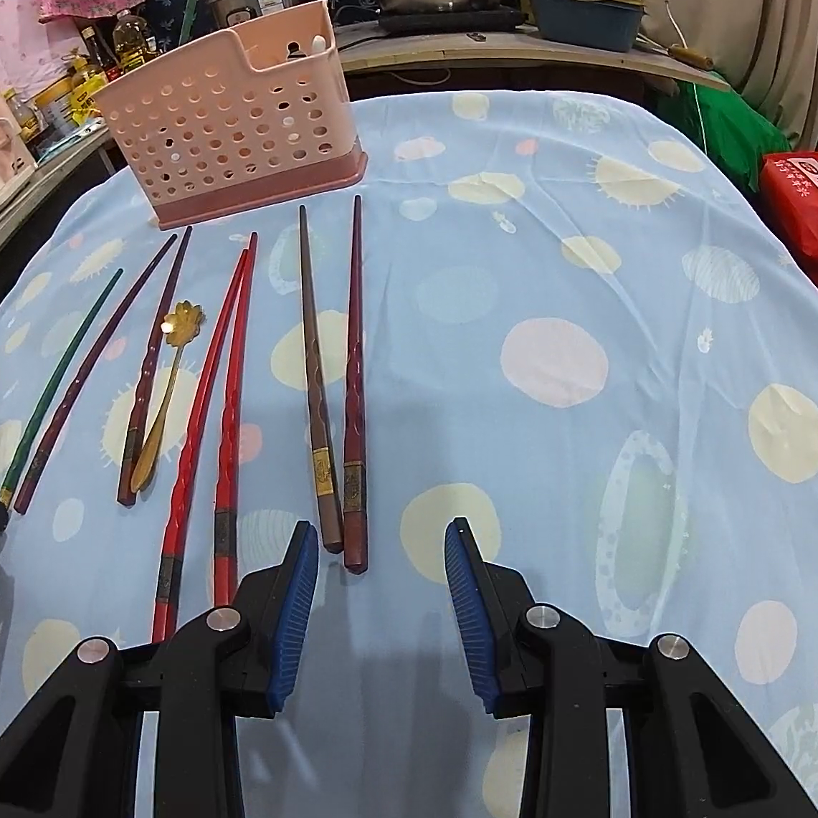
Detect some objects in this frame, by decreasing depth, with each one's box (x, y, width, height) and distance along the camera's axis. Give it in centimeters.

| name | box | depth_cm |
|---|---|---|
| pink plastic basket | [95, 1, 272, 228] | 24.4 |
| gold spoon | [130, 301, 75, 192] | 23.1 |
| red chopstick | [14, 234, 164, 281] | 20.7 |
| red chopstick | [117, 226, 75, 281] | 20.3 |
| brown chopstick | [299, 206, 44, 348] | 16.1 |
| red chopstick | [343, 196, 25, 378] | 15.3 |
| red chopstick | [213, 233, 44, 374] | 15.1 |
| red chopstick | [152, 247, 97, 395] | 14.4 |

